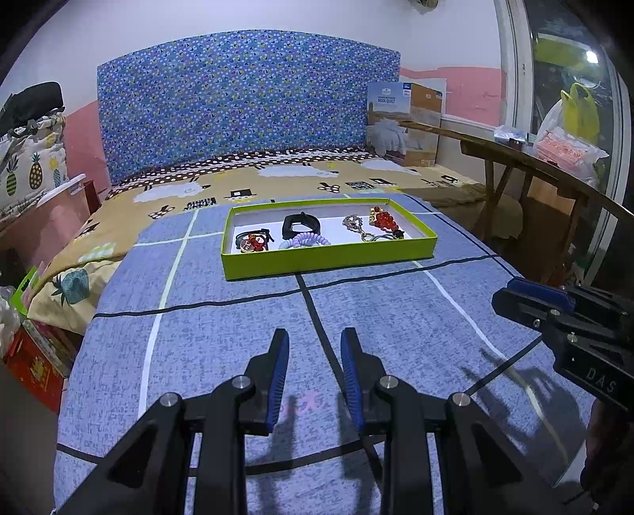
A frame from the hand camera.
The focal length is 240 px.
Depth reading at the spot at <235, 279>?
(A) 16.9 centimetres
(B) 26.7 centimetres
-> (B)
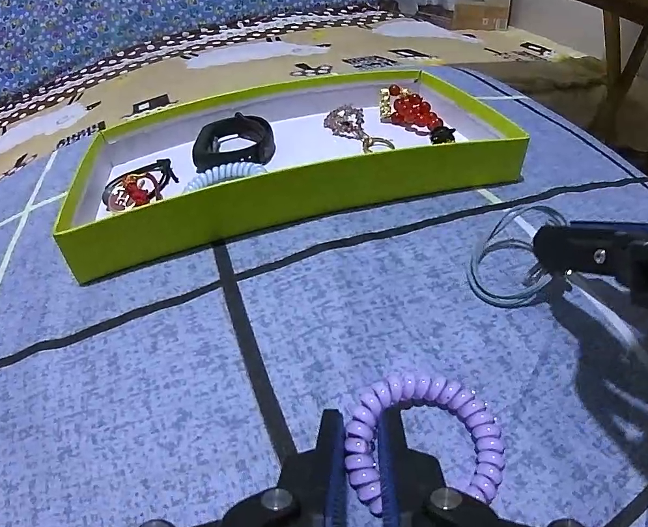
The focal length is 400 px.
Depth reading at the green tray near <299, 195>?
(A) 20.0 centimetres
(B) 12.2 centimetres
-> (A)
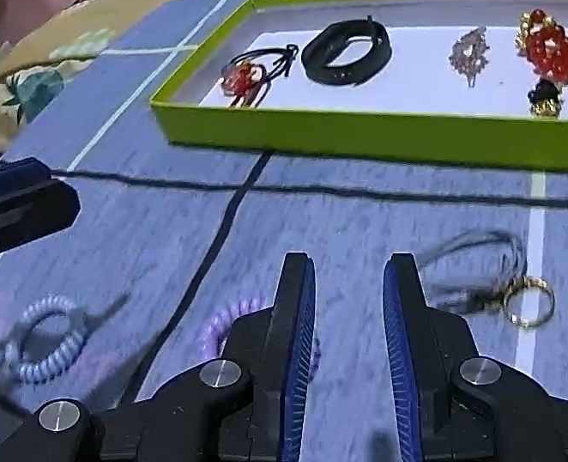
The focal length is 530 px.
Depth reading at the spot at <389, 84>?
(A) 32.3 centimetres
(B) 66.1 centimetres
-> (A)
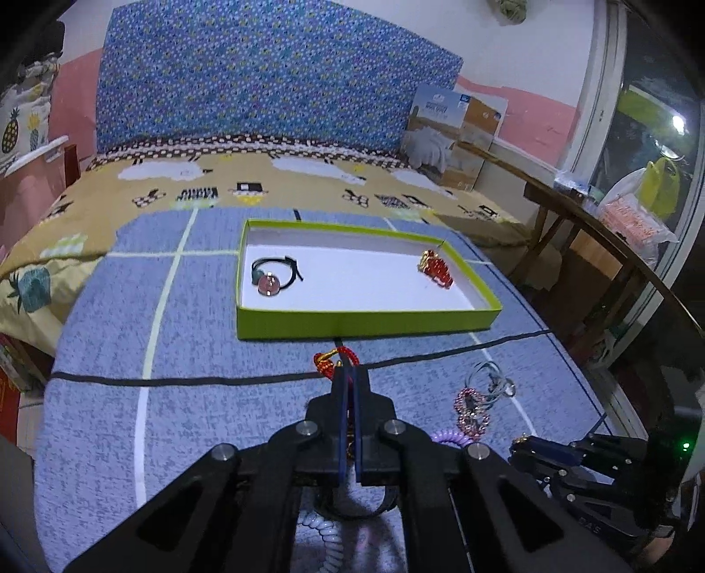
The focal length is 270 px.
Depth reading at the spot at <439, 374>?
(A) 15.2 centimetres
(B) 22.4 centimetres
-> (B)
